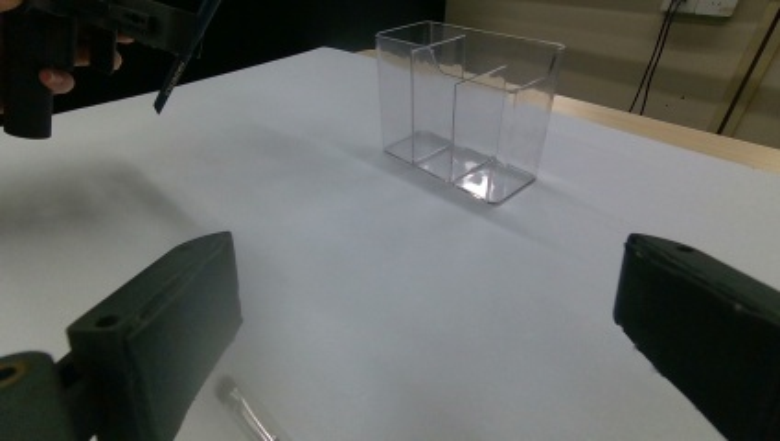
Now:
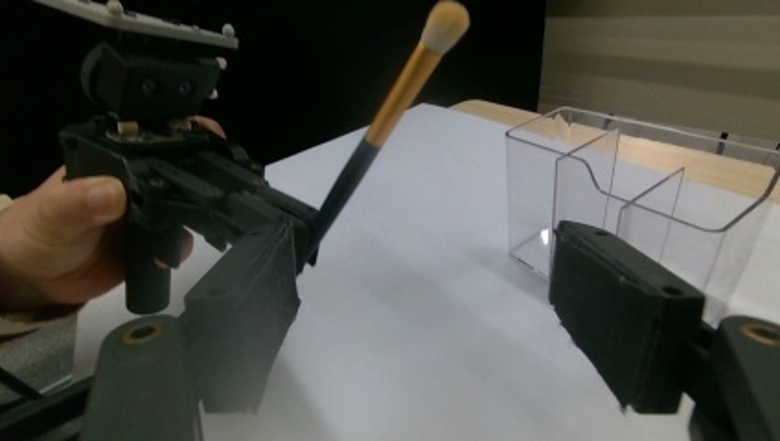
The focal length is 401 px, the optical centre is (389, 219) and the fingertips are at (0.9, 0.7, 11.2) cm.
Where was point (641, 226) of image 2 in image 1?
[469, 96]
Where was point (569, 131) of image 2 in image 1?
[431, 41]
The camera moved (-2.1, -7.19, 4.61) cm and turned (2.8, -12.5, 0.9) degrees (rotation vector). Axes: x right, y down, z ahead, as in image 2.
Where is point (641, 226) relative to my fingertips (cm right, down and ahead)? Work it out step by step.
In image 1: (469, 96)
Lens distortion: small
Corrected for the turn = (469, 96) rotated by (-2.8, 12.5, -0.9) degrees = (562, 107)
Shift in y = 107 - 226 = -119 px
Pixels from centre = 107 - 219 = -112 px
Depth = (focal length * move down - pixels from centre * move ahead) / shift = (401 * (-7.19) - (-112) * 4.61) / (-119) = (-2883.19 - (-516.32)) / (-119) = -2366.87 / (-119) = 19.9 cm
Right of the camera = (x - centre x) * depth / focal length = (641 - 389) * 19.9 / 401 = 12.5 cm
Down from the camera = (y - centre y) * depth / focal length = (226 - 219) * 19.9 / 401 = 0.3 cm
Offset = (right, down, depth) - fingertips = (12.5, 0.3, 19.9) - (0.9, 0.7, 11.2) = (11.6, -0.4, 8.7) cm
Between the fingers? no
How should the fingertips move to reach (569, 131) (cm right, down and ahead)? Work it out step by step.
In image 1: (431, 41)
Lens distortion: small
Corrected for the turn = (431, 41) rotated by (-2.8, 12.5, -0.9) degrees = (518, 55)
Shift in y = 55 - 131 = -76 px
Pixels from centre = 55 - 219 = -164 px
Depth = (focal length * move down - pixels from centre * move ahead) / shift = (401 * (-7.19) - (-164) * 4.61) / (-76) = (-2883.19 - (-756.04)) / (-76) = -2127.15 / (-76) = 28.0 cm
Right of the camera = (x - centre x) * depth / focal length = (569 - 389) * 28.0 / 401 = 12.6 cm
Down from the camera = (y - centre y) * depth / focal length = (131 - 219) * 28.0 / 401 = -6.1 cm
Offset = (right, down, depth) - fingertips = (12.6, -6.1, 28.0) - (0.9, 0.7, 11.2) = (11.7, -6.8, 16.8) cm
Between the fingers? no
